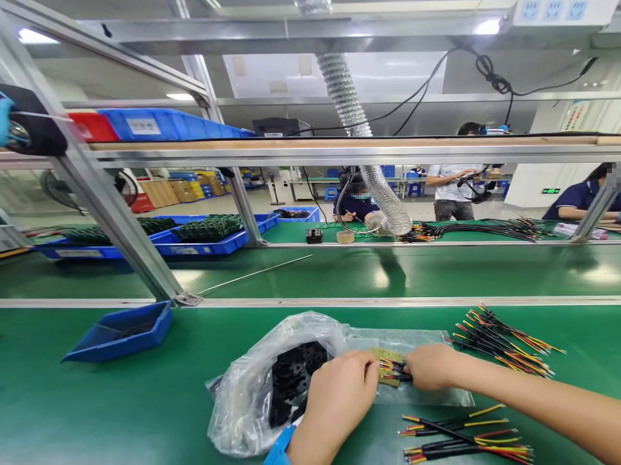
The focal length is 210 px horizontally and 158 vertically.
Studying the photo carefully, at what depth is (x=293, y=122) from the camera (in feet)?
1.933

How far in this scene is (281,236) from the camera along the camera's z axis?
135.4 cm

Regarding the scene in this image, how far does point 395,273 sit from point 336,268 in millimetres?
236

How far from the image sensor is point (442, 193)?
5.146 ft

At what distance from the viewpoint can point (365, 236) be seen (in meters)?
1.015

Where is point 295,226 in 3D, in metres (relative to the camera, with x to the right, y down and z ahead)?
(-0.082, -0.048, 1.438)

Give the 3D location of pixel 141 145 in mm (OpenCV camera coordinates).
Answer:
(-301, -216, 491)

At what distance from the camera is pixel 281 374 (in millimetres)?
387

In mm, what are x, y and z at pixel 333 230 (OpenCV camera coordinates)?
(146, -17, 1279)

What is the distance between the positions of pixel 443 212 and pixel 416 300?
149.5 centimetres

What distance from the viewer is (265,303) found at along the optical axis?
2.040 ft

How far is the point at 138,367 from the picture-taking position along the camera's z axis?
54.6 cm

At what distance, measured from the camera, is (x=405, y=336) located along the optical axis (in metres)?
0.408

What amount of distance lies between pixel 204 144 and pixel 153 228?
112.2cm

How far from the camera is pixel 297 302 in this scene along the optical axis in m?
0.593
